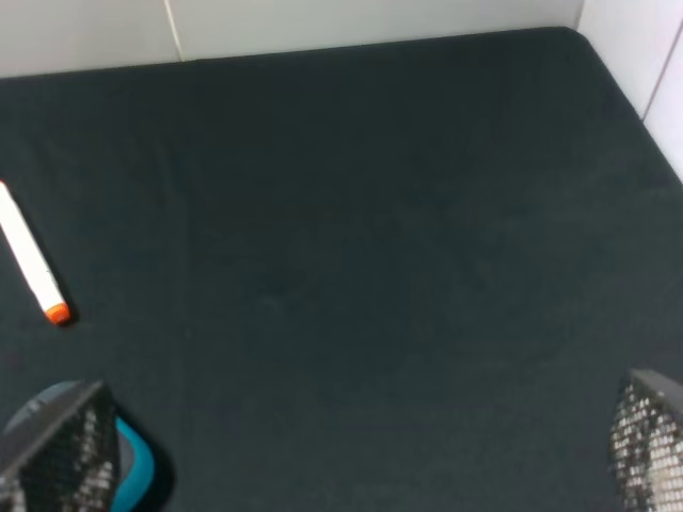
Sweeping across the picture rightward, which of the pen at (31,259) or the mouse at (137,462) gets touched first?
the pen
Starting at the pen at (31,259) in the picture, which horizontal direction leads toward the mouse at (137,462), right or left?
right
